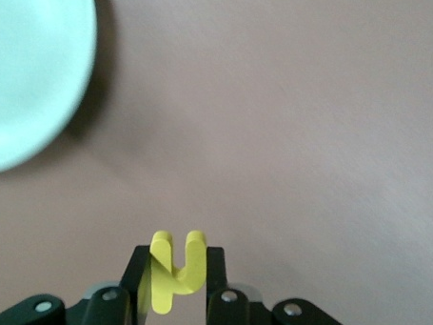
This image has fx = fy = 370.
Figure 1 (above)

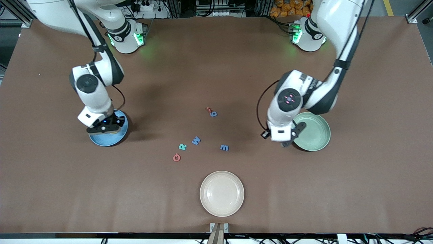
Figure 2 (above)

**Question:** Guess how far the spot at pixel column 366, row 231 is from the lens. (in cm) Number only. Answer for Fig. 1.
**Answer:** 26.7

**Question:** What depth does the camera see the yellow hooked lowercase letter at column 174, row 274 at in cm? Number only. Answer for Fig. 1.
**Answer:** 15.1

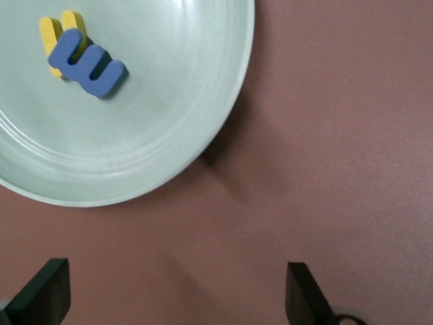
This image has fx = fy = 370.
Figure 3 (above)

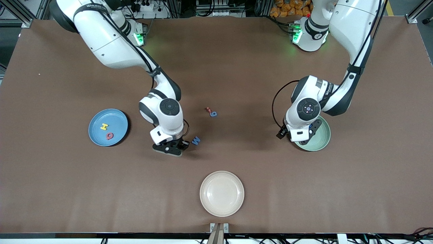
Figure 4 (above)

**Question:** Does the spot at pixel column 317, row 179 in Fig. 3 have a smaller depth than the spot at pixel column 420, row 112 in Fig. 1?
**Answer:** yep

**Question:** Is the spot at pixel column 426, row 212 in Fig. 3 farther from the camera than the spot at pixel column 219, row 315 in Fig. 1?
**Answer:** yep

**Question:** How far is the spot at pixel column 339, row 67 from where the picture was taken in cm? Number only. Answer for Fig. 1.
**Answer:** 24.7

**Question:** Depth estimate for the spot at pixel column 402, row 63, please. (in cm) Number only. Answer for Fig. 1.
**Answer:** 24.4

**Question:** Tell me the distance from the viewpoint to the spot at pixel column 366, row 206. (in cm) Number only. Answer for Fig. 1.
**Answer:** 26.4

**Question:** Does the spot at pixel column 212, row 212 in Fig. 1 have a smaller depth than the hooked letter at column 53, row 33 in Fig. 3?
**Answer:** nope

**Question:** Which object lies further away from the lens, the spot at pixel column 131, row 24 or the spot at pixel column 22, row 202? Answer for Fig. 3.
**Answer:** spot at pixel column 22, row 202

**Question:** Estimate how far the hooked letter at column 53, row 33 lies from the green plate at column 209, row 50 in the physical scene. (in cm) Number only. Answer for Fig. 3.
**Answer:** 8.8

